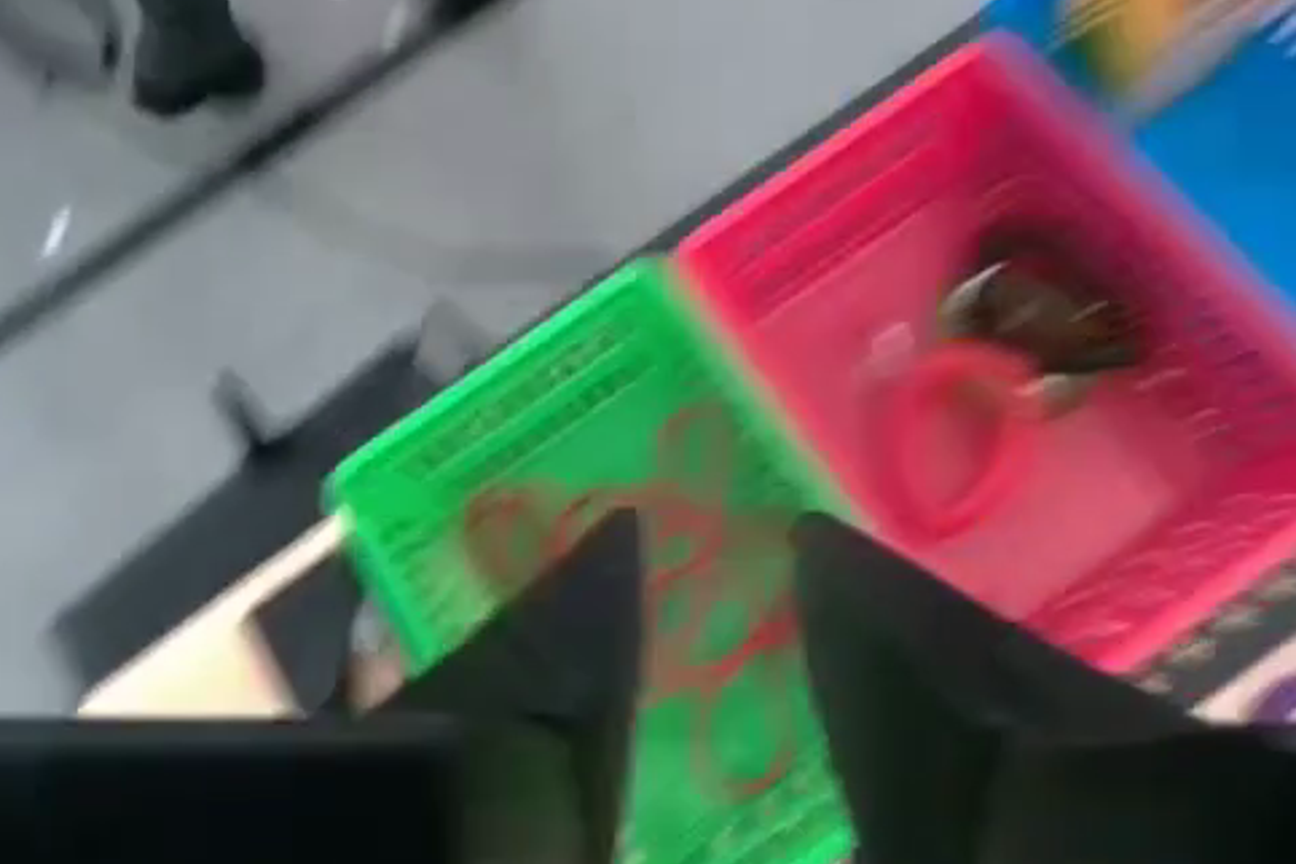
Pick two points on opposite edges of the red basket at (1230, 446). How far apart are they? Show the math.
Physical span ≈ 15.2 cm
Edge pixels: (858, 121), (1225, 596)
Span in pixels = √((1225 - 858)² + (596 - 121)²) = 600 px
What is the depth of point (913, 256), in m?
0.287
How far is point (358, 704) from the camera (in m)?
0.411
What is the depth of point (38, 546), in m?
1.421
